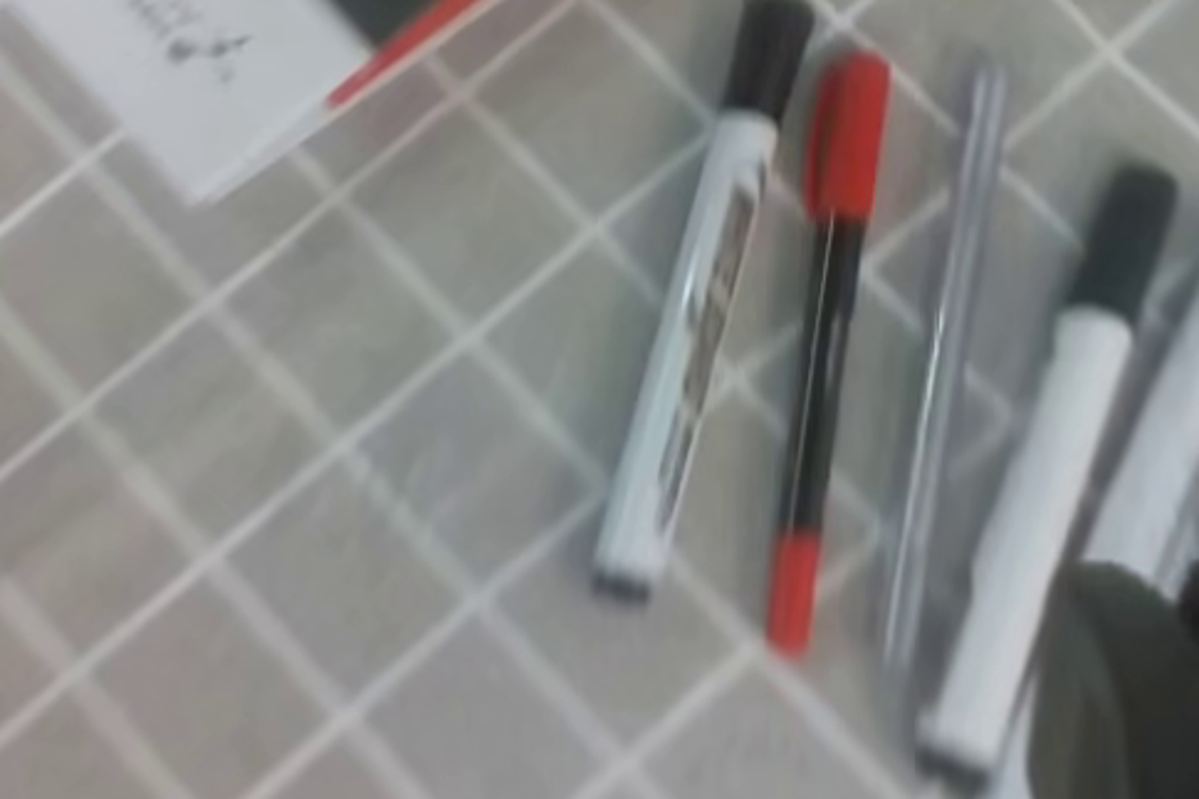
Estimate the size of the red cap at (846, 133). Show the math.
Physical size ≈ 3.7 cm
Edges: (835, 216), (858, 52)
Size in the image = √((858 − 835)² + (216 − 52)²) = 166 px
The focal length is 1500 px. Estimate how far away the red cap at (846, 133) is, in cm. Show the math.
Distance from the camera = focal length × physical size ÷ size in the image = 1500 × 3.7 ÷ 166 = 33.4 cm
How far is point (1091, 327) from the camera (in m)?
0.31
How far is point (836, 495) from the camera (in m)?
0.32
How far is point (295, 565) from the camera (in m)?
0.32
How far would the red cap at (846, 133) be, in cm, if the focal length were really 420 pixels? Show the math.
Distance from the camera = focal length × physical size ÷ size in the image = 420 × 3.7 ÷ 166 = 9.4 cm
